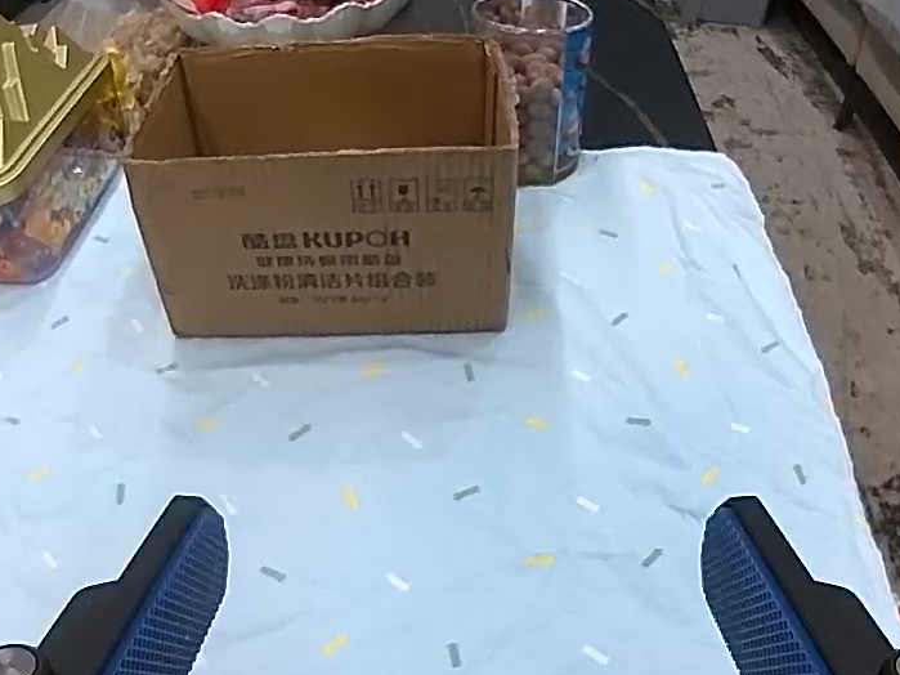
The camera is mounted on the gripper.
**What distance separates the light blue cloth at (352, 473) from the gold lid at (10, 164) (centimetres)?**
34.2 cm

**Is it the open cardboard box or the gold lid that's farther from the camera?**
the gold lid

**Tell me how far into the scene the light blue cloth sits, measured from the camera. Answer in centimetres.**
45.5 cm

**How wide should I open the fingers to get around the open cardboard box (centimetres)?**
23.0 cm

